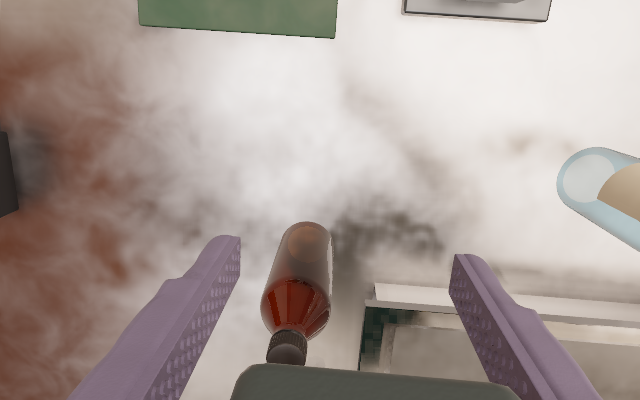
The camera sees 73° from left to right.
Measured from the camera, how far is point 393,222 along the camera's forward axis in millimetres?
475

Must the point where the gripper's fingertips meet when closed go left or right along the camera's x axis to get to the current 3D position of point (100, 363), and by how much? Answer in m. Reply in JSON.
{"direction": "left", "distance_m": 0.057}

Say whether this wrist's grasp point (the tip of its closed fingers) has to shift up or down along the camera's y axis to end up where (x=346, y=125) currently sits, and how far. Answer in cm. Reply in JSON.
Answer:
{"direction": "up", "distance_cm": 10.2}

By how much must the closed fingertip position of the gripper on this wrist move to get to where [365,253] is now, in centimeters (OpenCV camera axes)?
(4.2, 3.6, 32.2)

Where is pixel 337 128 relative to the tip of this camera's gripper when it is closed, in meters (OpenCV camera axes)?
(0.008, -0.099, 0.281)

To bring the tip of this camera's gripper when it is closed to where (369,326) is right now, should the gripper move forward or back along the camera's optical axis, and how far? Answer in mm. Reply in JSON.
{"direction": "forward", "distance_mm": 265}

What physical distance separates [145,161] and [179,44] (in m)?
0.13

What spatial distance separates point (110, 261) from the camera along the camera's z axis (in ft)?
1.66

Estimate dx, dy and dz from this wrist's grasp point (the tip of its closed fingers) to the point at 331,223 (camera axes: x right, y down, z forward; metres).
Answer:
(0.003, 0.001, 0.313)

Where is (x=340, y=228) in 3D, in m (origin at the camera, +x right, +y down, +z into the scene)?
(0.023, 0.032, 0.481)

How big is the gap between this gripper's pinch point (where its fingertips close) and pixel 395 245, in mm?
327

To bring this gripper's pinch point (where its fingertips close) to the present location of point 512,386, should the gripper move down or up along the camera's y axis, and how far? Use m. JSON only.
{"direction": "down", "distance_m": 0.020}

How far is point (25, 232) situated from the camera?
501 mm

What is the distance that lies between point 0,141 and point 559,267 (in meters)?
0.62

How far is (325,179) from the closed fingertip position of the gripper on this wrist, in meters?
0.30

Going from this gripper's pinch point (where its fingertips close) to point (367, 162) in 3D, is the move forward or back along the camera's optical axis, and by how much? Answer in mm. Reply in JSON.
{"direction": "forward", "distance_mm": 290}

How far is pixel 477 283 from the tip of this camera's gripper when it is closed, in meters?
0.05

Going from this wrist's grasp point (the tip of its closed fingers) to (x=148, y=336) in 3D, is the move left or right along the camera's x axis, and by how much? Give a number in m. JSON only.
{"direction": "left", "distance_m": 0.050}

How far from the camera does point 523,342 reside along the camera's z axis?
10.9 centimetres

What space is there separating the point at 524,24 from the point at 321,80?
0.655 feet
